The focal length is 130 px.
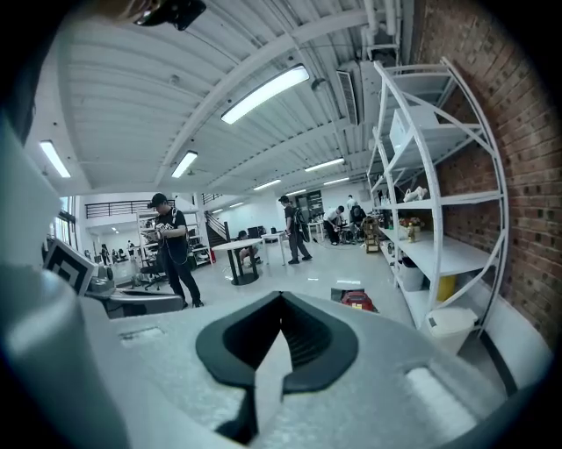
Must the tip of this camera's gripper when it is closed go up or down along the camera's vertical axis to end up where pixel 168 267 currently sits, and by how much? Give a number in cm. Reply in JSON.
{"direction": "down", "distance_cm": 46.9}

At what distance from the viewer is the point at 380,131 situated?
105.4 centimetres

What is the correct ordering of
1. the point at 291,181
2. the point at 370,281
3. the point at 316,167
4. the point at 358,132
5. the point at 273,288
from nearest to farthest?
1. the point at 370,281
2. the point at 273,288
3. the point at 358,132
4. the point at 316,167
5. the point at 291,181

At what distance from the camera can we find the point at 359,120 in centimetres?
185.7

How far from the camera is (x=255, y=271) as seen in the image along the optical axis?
2.461 meters

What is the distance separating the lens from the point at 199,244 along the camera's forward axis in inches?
154.59

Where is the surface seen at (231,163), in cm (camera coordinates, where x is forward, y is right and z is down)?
(337.5, -142.2, -175.0)

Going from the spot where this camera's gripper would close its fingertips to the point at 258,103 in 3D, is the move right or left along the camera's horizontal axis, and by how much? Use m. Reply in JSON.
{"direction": "left", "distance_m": 0.283}

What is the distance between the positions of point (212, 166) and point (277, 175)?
2352 millimetres

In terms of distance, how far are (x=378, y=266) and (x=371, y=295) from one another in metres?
0.904

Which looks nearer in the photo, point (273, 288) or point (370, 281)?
point (370, 281)

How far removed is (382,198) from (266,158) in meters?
2.793

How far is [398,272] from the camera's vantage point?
1.178 m

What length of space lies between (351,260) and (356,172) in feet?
12.805

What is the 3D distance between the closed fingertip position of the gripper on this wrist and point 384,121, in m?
1.668

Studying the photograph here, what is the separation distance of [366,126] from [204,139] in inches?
142.03

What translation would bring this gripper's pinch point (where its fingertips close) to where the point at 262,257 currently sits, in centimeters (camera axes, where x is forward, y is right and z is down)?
(376.0, -56.8, 88.2)

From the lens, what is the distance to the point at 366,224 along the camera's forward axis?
2.873 m

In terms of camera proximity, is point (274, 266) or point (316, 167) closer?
point (274, 266)

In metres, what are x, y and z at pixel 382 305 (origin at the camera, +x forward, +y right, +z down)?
(1.060, 1.037, 0.826)

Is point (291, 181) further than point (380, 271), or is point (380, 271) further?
point (291, 181)

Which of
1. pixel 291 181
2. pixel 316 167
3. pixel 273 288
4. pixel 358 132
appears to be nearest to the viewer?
pixel 273 288

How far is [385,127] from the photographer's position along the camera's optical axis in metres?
0.999

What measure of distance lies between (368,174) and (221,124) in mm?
3286

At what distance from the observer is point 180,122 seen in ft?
4.884

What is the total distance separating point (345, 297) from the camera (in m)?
0.808

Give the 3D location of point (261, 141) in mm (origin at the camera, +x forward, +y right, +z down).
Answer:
(2683, -475, -1910)
